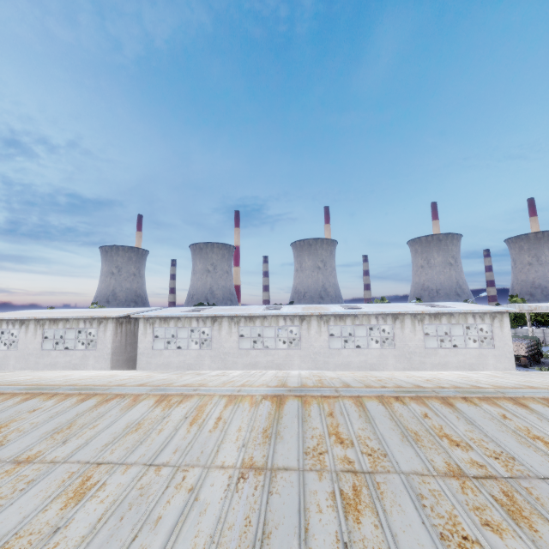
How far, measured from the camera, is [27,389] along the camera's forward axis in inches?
358

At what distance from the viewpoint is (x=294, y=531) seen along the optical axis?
12.1 ft

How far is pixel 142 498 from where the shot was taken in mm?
4312

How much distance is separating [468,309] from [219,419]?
24.6 metres

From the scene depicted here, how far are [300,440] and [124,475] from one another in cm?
332

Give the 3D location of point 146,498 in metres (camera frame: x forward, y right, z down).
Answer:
(4.31, -2.01, 3.52)

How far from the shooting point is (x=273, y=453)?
536 centimetres

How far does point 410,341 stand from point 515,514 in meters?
21.3

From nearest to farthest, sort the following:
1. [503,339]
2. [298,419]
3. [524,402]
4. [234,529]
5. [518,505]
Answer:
[234,529] → [518,505] → [298,419] → [524,402] → [503,339]

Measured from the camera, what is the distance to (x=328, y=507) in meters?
4.06

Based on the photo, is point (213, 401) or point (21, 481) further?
point (213, 401)

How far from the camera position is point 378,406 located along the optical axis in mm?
7203

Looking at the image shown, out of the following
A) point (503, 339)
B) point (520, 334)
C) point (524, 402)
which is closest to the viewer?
point (524, 402)

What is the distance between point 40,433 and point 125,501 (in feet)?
12.0

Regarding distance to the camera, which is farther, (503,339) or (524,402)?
(503,339)

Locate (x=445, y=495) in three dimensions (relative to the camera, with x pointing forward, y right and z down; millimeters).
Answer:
(4227, 2635, 3401)

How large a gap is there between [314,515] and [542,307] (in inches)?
1950

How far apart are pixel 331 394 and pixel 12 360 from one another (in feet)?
107

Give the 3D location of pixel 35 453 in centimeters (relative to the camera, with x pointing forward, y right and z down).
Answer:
(555, -483, 362)

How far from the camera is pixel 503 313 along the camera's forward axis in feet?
75.7

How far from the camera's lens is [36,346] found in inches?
1030

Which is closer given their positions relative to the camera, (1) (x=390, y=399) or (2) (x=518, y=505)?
(2) (x=518, y=505)

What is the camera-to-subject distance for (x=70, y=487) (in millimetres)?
4586
